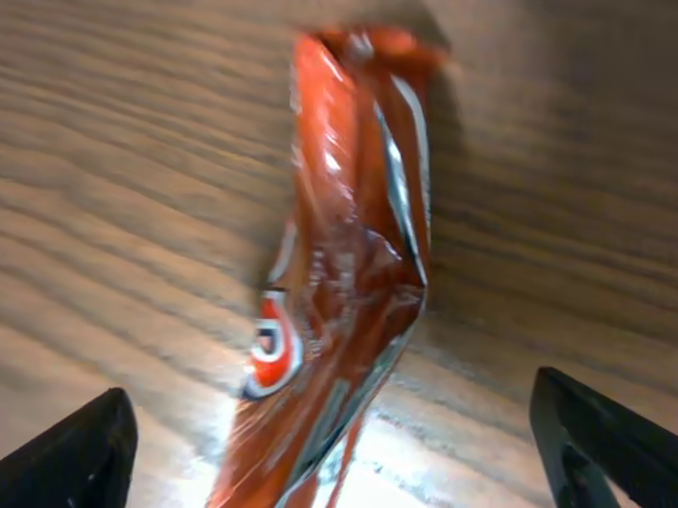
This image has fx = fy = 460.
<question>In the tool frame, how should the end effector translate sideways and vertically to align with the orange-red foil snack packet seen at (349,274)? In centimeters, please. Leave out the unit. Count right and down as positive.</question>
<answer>(0.7, -2.4)</answer>
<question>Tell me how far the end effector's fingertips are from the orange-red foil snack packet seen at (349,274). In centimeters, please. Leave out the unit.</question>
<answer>3.2</answer>
